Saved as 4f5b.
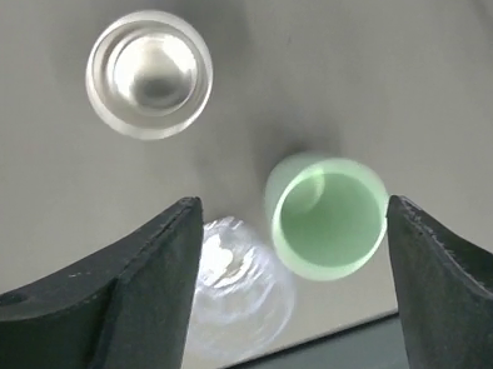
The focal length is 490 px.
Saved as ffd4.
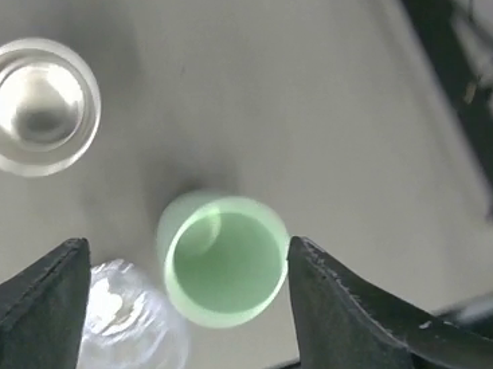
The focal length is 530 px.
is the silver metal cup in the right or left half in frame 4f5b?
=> left
